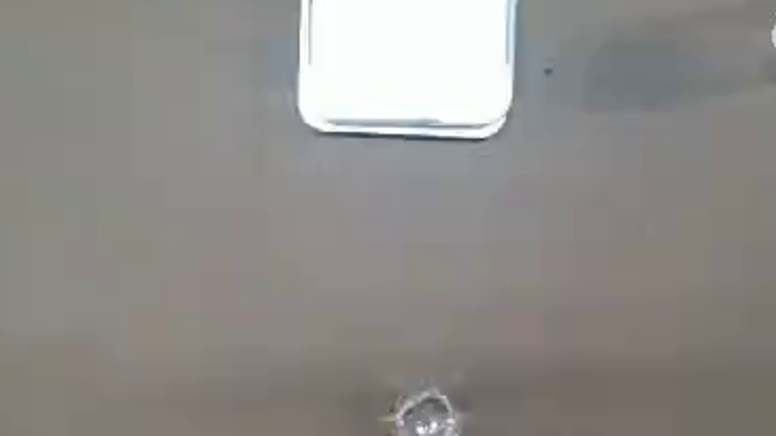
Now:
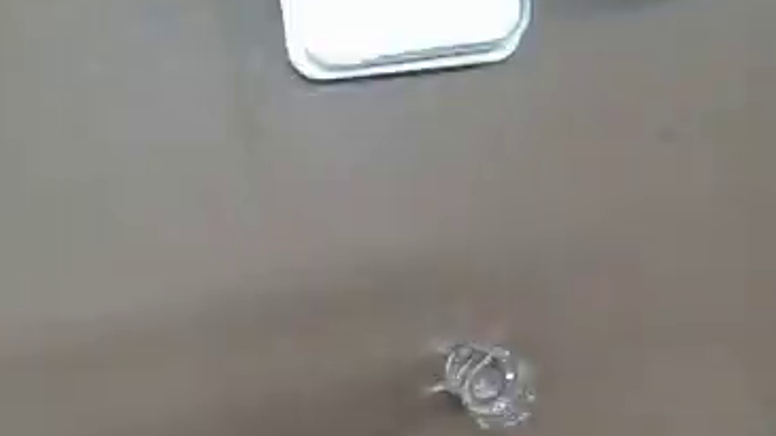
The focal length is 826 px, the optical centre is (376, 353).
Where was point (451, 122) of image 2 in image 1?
[437, 186]
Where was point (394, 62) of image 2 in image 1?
[391, 125]
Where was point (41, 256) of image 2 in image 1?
[69, 239]
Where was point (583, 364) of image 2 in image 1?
[529, 427]
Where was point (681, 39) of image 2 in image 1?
[665, 146]
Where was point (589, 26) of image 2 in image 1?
[578, 122]
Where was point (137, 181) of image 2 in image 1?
[158, 192]
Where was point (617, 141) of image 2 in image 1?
[590, 228]
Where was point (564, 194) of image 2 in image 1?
[533, 267]
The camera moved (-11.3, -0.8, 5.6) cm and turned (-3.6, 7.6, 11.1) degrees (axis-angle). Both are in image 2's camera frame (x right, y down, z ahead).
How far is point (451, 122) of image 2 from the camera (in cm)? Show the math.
Match in image 1: (437, 186)
Lens distortion: small
Without the rotation = (437, 186) rotated by (3.6, -7.6, -11.1) degrees = (289, 133)
Disparity in x = 289 - 451 = -162 px
Pixels from centre = 289 - 376 = -87 px
Depth = (focal length * move right - pixels from centre * move ahead) / disparity = (826 * (-11.3) - (-87) * 5.6) / (-162) = (-9333.8 - (-487.2)) / (-162) = -8846.6 / (-162) = 54.6 cm
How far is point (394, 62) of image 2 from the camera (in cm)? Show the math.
Match in image 1: (391, 125)
Lens distortion: small
Without the rotation = (391, 125) rotated by (3.6, -7.6, -11.1) degrees = (230, 78)
Disparity in x = 230 - 394 = -164 px
Pixels from centre = 230 - 376 = -146 px
Depth = (focal length * move right - pixels from centre * move ahead) / disparity = (826 * (-11.3) - (-146) * 5.6) / (-164) = (-9333.8 - (-817.6)) / (-164) = -8516.2 / (-164) = 51.9 cm
